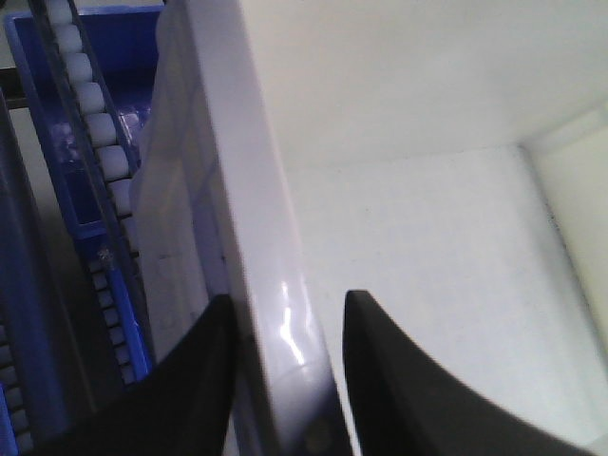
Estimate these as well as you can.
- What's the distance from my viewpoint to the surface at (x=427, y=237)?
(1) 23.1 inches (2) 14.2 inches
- (2) 14.2 inches
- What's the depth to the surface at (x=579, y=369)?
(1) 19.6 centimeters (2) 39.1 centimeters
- (2) 39.1 centimeters
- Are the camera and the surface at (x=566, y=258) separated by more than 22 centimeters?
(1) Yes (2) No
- (1) Yes
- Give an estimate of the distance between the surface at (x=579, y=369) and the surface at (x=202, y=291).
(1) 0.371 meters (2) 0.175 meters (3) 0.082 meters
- (1) 0.371 meters
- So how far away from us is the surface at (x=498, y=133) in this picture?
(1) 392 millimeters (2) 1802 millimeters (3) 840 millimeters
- (1) 392 millimeters
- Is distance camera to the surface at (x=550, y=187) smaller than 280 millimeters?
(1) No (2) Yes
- (1) No
